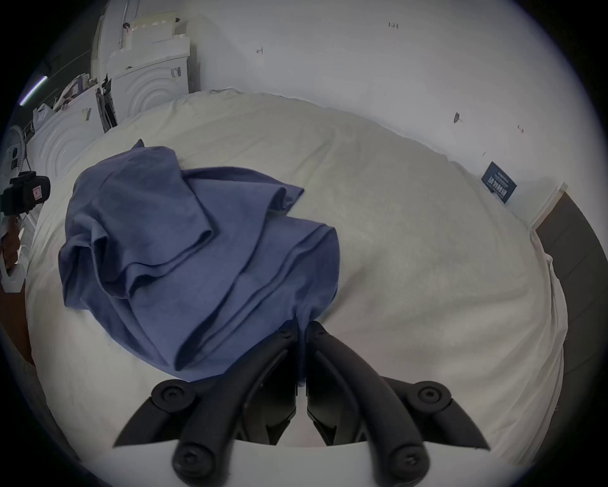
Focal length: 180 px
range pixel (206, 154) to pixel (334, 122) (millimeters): 333
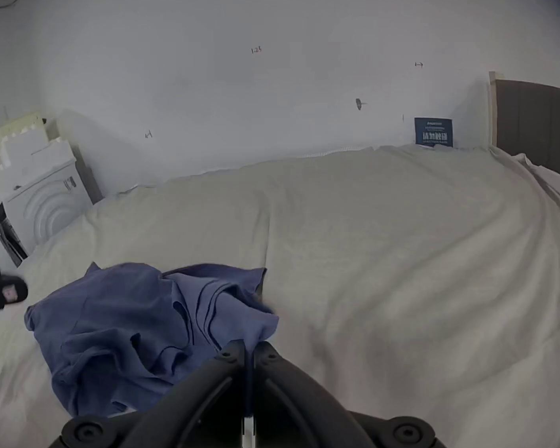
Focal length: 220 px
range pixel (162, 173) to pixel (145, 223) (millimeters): 649
